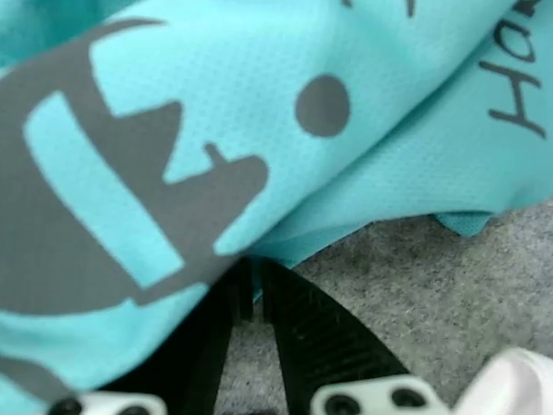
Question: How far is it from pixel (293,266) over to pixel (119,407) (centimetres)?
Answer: Looks like 6.6 centimetres.

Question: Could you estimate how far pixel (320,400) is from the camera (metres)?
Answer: 0.073 metres from the camera.

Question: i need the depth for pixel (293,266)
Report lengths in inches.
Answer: Somewhere near 4.9 inches.

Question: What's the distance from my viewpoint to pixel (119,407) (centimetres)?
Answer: Somewhere near 7.0 centimetres.

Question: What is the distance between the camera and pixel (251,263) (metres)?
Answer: Depth: 0.123 metres.

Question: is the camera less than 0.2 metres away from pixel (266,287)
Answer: Yes

